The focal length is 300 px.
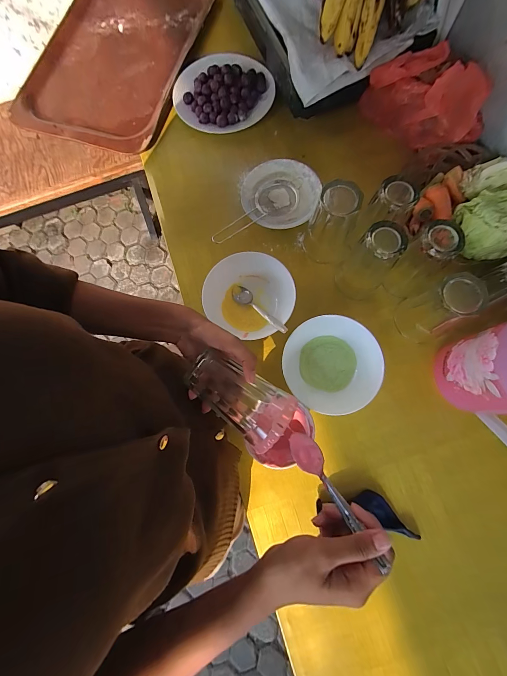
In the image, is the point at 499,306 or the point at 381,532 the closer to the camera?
the point at 381,532

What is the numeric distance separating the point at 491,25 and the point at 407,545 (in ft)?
2.659

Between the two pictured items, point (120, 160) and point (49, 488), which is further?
point (120, 160)

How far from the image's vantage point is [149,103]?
2.049 ft

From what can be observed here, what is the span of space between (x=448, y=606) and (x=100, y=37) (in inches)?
48.62

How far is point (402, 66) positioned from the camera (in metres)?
0.493

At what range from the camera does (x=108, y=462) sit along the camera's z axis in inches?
7.48

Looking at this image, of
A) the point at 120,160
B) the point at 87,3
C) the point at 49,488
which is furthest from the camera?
the point at 120,160

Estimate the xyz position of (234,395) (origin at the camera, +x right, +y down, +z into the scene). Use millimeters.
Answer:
(-23, 69, 357)

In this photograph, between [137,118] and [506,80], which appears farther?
[137,118]

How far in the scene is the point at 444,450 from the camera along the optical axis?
1.507 feet

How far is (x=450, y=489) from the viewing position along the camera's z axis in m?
0.444

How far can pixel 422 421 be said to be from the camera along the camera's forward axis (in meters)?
0.474

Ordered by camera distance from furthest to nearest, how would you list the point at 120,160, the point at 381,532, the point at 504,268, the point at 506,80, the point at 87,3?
1. the point at 120,160
2. the point at 87,3
3. the point at 506,80
4. the point at 504,268
5. the point at 381,532

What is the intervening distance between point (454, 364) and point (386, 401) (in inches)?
4.40

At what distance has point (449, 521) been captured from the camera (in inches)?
17.11

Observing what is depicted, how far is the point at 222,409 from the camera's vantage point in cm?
35.7

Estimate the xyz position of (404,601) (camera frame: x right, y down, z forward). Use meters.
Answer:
(0.211, 0.366, 0.417)

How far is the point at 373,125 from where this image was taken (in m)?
0.571

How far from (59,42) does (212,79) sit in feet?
1.291

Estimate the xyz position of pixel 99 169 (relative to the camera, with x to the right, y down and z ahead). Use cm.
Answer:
(-47.7, -52.3, 93.0)

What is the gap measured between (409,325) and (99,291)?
46.4 cm

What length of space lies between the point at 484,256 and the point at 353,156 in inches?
12.16
